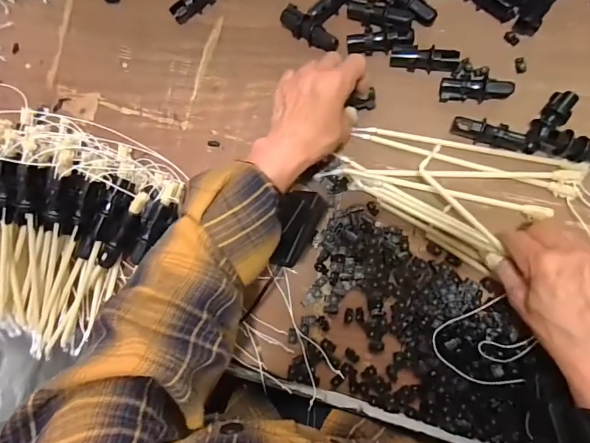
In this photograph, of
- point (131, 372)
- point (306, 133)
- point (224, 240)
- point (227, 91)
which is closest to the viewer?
point (131, 372)

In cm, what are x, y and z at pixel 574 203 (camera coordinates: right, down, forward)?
(26.5, -1.7, 39.3)

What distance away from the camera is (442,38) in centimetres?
43.2

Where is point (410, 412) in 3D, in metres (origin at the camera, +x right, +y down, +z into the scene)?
(0.112, 0.185, 0.401)

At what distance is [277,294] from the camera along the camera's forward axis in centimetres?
43.4

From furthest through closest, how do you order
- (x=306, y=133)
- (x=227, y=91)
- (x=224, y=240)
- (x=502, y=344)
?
(x=227, y=91), (x=502, y=344), (x=306, y=133), (x=224, y=240)

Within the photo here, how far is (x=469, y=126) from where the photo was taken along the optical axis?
0.406 m

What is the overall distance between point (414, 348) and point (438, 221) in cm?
12.7

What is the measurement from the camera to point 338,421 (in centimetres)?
39.4

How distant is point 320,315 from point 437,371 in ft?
0.407

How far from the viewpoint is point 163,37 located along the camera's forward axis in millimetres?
480

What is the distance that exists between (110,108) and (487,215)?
430 millimetres

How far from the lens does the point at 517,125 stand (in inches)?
16.21

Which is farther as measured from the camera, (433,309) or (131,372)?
(433,309)

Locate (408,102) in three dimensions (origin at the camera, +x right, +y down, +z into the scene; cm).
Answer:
(12.2, -12.8, 44.7)

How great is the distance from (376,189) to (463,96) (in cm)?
12.4

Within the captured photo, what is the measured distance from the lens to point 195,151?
0.462 m

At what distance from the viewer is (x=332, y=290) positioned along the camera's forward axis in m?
0.425

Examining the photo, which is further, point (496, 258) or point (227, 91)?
point (227, 91)

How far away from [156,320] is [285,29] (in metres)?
0.337

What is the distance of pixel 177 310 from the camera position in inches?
11.49

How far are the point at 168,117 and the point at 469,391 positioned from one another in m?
0.423

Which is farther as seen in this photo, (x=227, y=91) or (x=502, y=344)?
(x=227, y=91)
